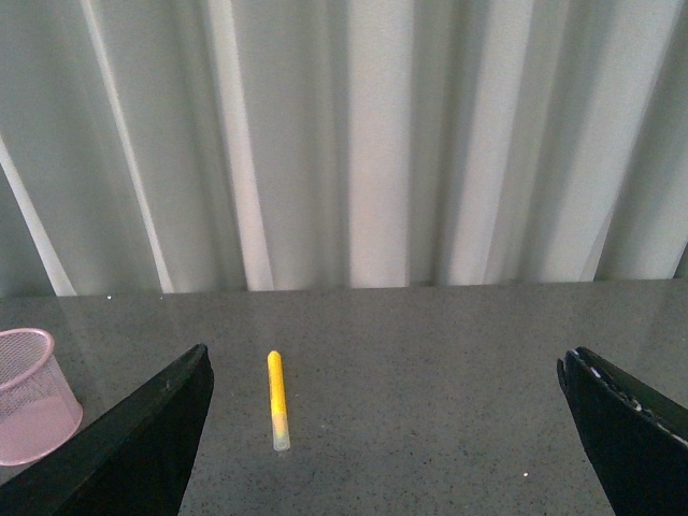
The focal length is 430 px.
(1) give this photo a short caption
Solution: gripper facing a yellow stick and pink mesh holder
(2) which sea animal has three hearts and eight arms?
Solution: That's the octopus.
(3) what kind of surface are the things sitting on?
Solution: They're on a dark grey, flat surface with small light specks.
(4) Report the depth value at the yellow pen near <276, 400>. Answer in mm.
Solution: 456 mm or so.
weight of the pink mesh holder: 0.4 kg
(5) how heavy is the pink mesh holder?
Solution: It weighs 0.4 kg.
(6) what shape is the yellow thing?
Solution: long, thin and straight, like a stick
